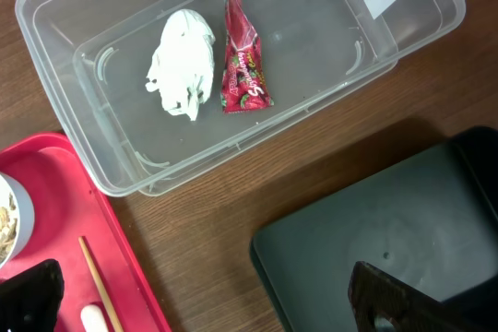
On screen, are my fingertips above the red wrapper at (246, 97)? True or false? False.
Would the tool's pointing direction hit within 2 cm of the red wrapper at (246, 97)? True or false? False.
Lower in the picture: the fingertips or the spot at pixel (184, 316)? The spot at pixel (184, 316).
